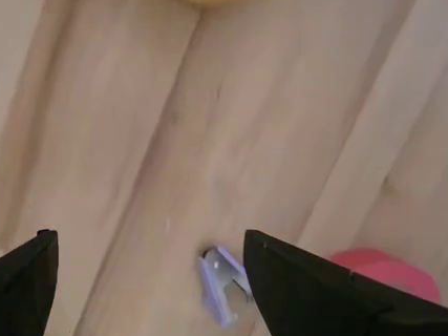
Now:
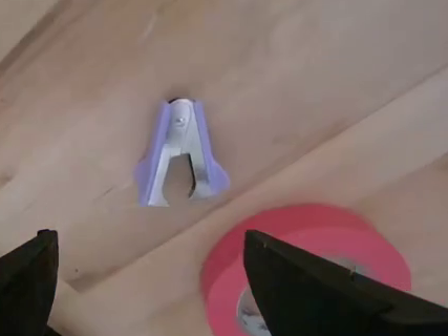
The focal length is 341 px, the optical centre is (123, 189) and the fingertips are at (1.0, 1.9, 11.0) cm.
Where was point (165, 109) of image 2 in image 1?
[203, 262]
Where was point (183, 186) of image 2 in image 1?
[240, 298]
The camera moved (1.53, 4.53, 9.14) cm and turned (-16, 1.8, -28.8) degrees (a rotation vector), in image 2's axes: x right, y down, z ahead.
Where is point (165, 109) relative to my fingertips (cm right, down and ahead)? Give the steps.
In image 1: (203, 262)
Lens distortion: small
With the camera's turn undone = (203, 262) rotated by (16, -1.8, 28.8) degrees = (169, 195)
Shift in y = 195 − 109 = 86 px
Pixels from centre = 195 − 189 = 6 px
Depth = (focal length × move down − pixels from centre × move ahead) ÷ shift = (341 × 4.53 − 6 × 9.14) ÷ 86 = (1544.73 − 54.84) ÷ 86 = 1489.89 ÷ 86 = 17.3 cm
Right of the camera = (x − centre x) × depth ÷ focal length = (165 − 123) × 17.3 ÷ 341 = 2.1 cm
Down from the camera = (y − centre y) × depth ÷ focal length = (109 − 189) × 17.3 ÷ 341 = -4.1 cm
From the fingertips = (right, down, depth) − fingertips = (2.1, -4.1, 17.3) − (1.0, 1.9, 11.0) = (1.1, -6.0, 6.3) cm
Between the fingers? no
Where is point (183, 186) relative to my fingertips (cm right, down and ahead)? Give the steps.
In image 1: (240, 298)
Lens distortion: small
With the camera's turn undone = (240, 298) rotated by (16, -1.8, 28.8) degrees = (182, 239)
Shift in y = 239 − 186 = 53 px
Pixels from centre = 239 − 189 = 50 px
Depth = (focal length × move down − pixels from centre × move ahead) ÷ shift = (341 × 4.53 − 50 × 9.14) ÷ 53 = (1544.73 − 457) ÷ 53 = 1087.73 ÷ 53 = 20.5 cm
Right of the camera = (x − centre x) × depth ÷ focal length = (183 − 123) × 20.5 ÷ 341 = 3.6 cm
Down from the camera = (y − centre y) × depth ÷ focal length = (186 − 189) × 20.5 ÷ 341 = -0.2 cm
From the fingertips = (right, down, depth) − fingertips = (3.6, -0.2, 20.5) − (1.0, 1.9, 11.0) = (2.6, -2.1, 9.5) cm
Between the fingers? no
